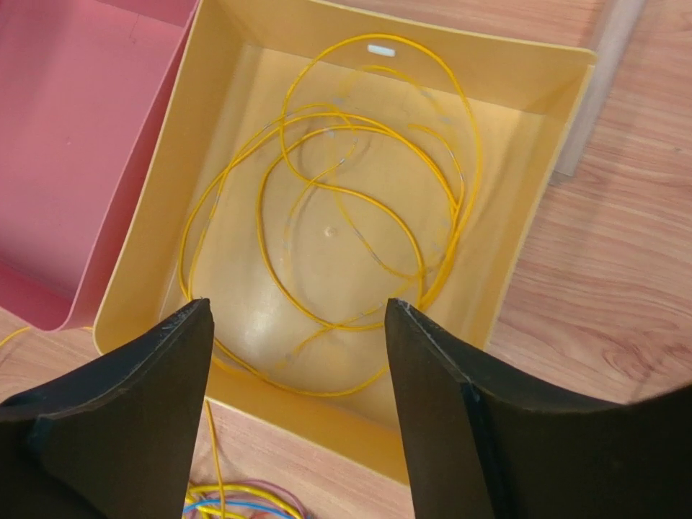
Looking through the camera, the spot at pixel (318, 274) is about 27.0 cm away.
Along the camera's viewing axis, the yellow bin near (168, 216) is 25.4 cm out.
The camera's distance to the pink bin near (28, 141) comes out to 29.5 cm.
